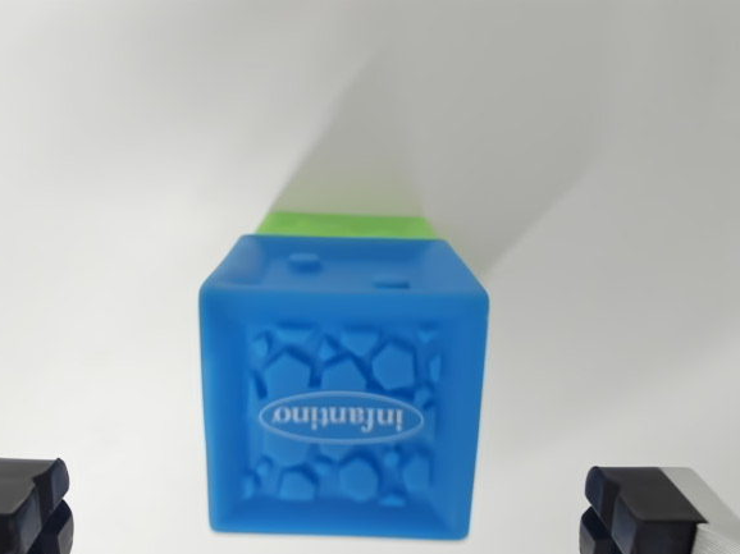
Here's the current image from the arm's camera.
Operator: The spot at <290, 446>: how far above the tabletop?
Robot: 100 millimeters
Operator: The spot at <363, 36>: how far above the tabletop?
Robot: 0 millimeters
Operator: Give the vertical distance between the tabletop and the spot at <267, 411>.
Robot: 100 millimeters
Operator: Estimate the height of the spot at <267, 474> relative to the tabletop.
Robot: 100 millimeters
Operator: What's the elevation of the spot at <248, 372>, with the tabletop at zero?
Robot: 99 millimeters
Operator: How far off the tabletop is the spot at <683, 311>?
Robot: 0 millimeters
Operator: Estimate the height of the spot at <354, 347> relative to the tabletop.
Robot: 99 millimeters
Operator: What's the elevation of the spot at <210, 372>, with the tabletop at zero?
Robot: 101 millimeters
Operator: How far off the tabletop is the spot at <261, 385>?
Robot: 99 millimeters
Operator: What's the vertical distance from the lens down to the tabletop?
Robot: 215 millimeters
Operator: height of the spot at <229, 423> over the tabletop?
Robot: 100 millimeters
